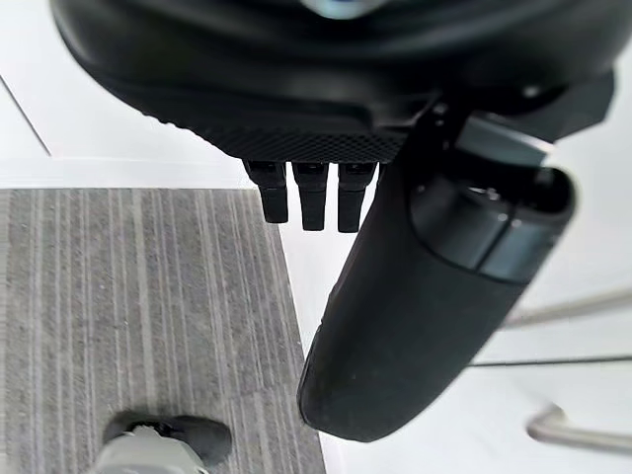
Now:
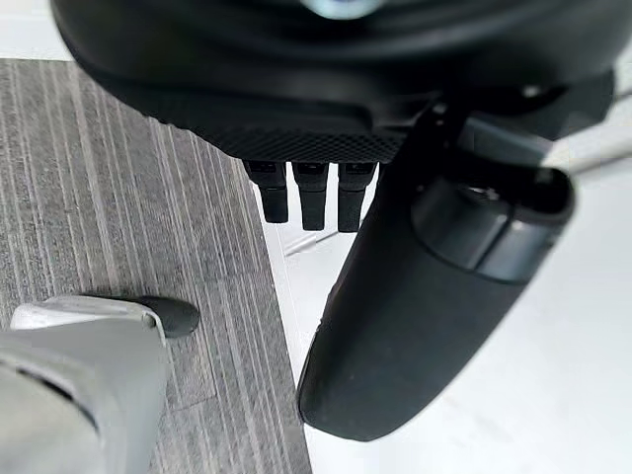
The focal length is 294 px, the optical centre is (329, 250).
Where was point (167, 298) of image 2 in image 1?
[202, 418]
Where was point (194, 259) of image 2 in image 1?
[231, 370]
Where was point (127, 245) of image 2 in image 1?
[169, 359]
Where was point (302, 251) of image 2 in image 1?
hidden
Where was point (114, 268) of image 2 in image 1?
[153, 384]
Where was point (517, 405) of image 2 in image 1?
out of view
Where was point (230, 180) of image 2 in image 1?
[270, 285]
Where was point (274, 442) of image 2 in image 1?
out of view
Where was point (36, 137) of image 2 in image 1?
[97, 257]
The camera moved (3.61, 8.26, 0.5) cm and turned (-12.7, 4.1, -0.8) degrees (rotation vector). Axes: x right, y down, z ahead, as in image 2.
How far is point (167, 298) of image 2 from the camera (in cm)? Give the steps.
In image 1: (202, 418)
Lens distortion: small
Corrected for the turn = (202, 418) rotated by (12.7, -4.1, 0.8) degrees = (188, 342)
Shift in y = 342 - 298 = 44 px
Pixels from centre = 342 - 250 = 92 px
Depth = (focal length * move down - pixels from centre * move ahead) / shift = (294 * 8.26 - 92 * 0.5) / 44 = (2428.44 - 46) / 44 = 2382.44 / 44 = 54.1 cm
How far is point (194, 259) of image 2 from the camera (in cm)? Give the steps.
In image 1: (231, 370)
Lens distortion: small
Corrected for the turn = (231, 370) rotated by (12.7, -4.1, 0.8) degrees = (213, 300)
Shift in y = 300 - 259 = 41 px
Pixels from centre = 300 - 250 = 50 px
Depth = (focal length * move down - pixels from centre * move ahead) / shift = (294 * 8.26 - 50 * 0.5) / 41 = (2428.44 - 25) / 41 = 2403.44 / 41 = 58.6 cm
